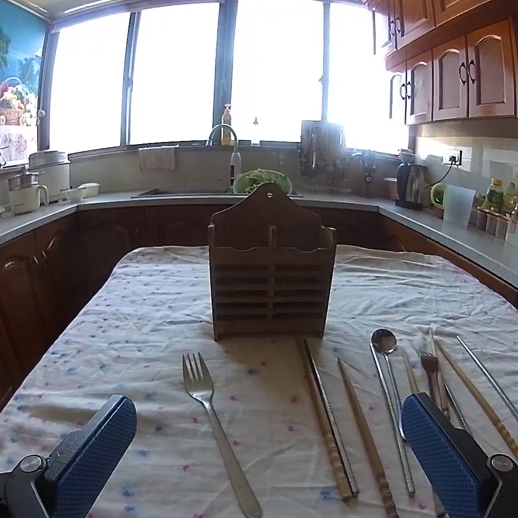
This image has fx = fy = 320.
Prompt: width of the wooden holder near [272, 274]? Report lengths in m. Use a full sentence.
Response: The real width of the wooden holder near [272, 274] is roughly 0.144 m.

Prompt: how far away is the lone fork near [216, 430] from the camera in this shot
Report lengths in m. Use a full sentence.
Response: The distance from the camera to the lone fork near [216, 430] is 0.254 m.

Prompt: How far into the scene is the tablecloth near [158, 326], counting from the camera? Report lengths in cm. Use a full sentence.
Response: The range from the camera to the tablecloth near [158, 326] is 40.9 cm.

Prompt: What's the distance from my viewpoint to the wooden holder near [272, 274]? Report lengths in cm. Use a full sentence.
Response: The distance from the camera to the wooden holder near [272, 274] is 36.5 cm.

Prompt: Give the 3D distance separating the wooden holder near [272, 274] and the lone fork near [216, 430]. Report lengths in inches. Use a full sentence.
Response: Measured in 3D, the distance from the wooden holder near [272, 274] to the lone fork near [216, 430] is 7.3 in.

